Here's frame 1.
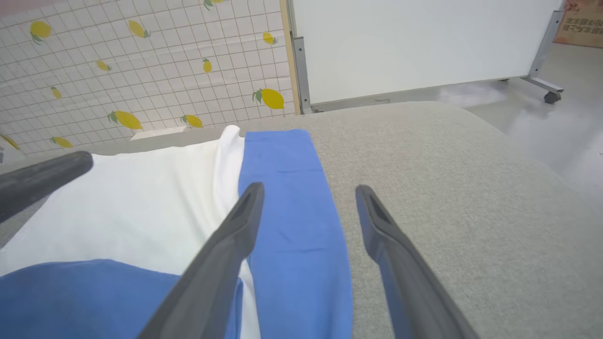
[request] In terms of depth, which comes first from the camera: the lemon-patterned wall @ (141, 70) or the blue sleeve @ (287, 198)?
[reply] blue sleeve
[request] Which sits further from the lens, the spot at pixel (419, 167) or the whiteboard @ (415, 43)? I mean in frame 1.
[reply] whiteboard @ (415, 43)
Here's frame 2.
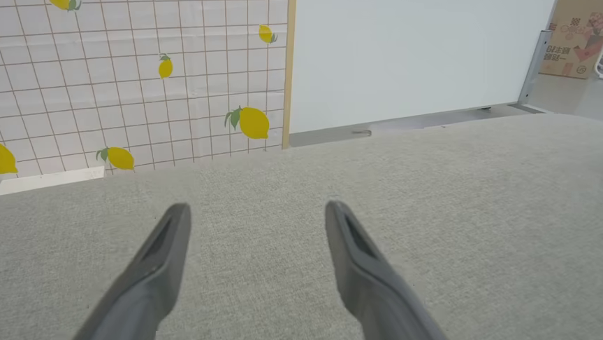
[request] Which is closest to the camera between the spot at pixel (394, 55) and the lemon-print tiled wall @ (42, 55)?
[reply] lemon-print tiled wall @ (42, 55)
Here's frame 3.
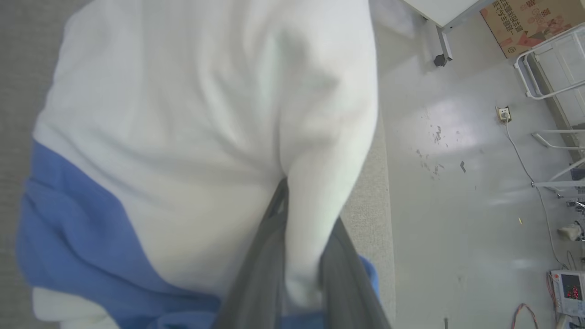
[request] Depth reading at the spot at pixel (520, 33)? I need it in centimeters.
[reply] 168
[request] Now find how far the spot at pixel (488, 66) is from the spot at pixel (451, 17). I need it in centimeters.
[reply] 61
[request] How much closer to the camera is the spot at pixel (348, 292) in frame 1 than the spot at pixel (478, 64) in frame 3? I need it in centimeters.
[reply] 114
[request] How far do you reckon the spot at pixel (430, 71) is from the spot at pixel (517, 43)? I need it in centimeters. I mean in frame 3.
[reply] 147
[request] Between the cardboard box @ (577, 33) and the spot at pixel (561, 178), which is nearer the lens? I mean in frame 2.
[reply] spot at pixel (561, 178)
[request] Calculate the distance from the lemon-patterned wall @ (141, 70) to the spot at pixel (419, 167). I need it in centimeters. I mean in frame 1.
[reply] 94
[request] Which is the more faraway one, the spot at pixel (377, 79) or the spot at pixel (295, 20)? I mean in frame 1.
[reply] spot at pixel (377, 79)
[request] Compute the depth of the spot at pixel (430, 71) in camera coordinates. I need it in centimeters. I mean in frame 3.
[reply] 101
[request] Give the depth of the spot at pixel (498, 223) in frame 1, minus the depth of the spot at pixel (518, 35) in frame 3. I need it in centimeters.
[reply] -147
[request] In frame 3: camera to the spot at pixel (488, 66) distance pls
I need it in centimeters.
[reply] 140
